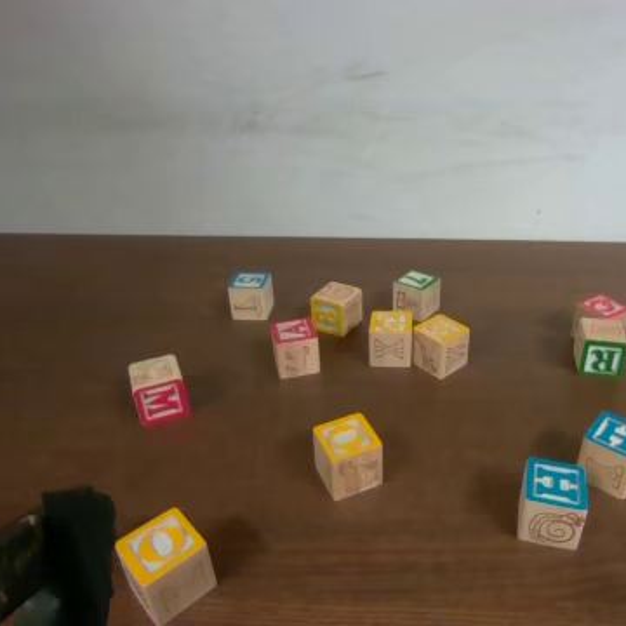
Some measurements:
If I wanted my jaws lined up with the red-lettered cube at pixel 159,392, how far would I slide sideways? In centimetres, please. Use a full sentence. The lateral move that lines the hand up with the red-lettered cube at pixel 159,392 is 14 cm to the left.
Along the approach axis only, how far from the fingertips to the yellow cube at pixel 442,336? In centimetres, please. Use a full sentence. Moving straight along its axis, the tool tip reaches the level of the yellow cube at pixel 442,336 after 28 cm.
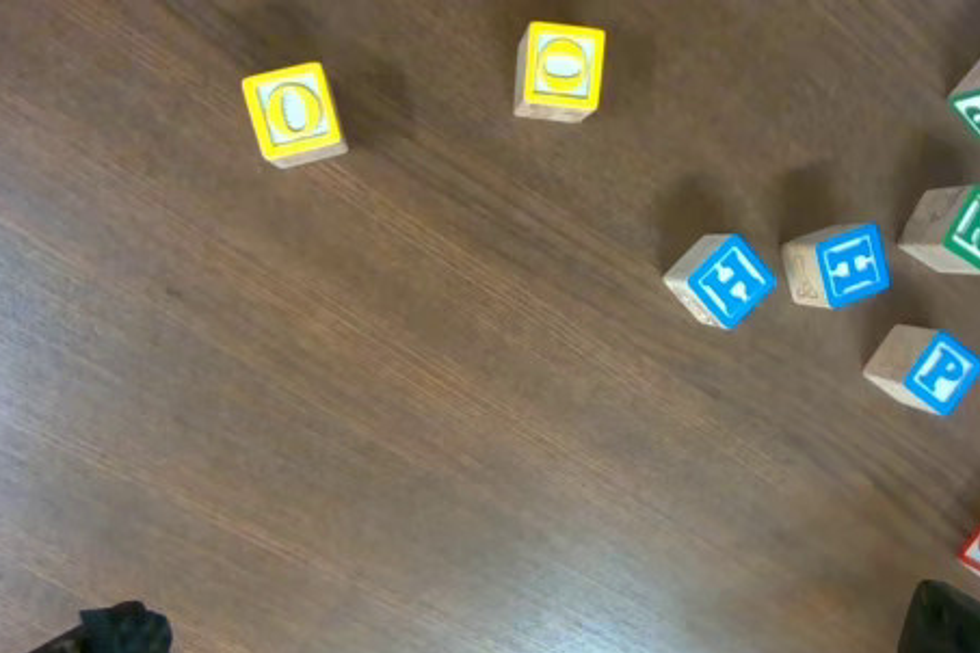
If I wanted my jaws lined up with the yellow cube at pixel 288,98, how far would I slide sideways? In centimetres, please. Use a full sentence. The lateral move that lines the hand up with the yellow cube at pixel 288,98 is 8 cm to the left.
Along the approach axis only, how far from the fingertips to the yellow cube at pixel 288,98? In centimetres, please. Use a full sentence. Moving straight along its axis, the tool tip reaches the level of the yellow cube at pixel 288,98 after 21 cm.
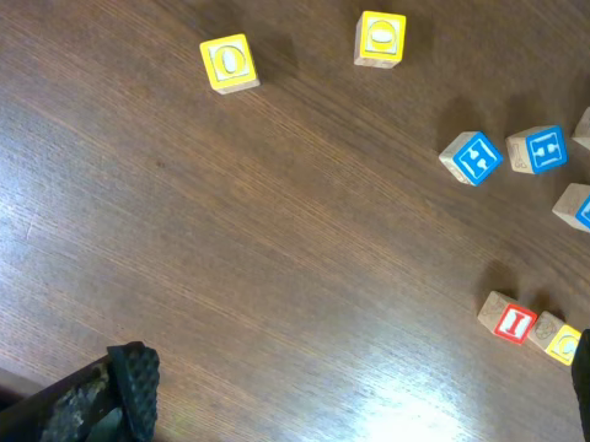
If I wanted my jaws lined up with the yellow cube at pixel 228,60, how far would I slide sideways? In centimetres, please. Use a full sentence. The lateral move that lines the hand up with the yellow cube at pixel 228,60 is 8 cm to the left.
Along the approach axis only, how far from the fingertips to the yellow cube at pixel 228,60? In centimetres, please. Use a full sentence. Moving straight along its axis, the tool tip reaches the level of the yellow cube at pixel 228,60 after 21 cm.
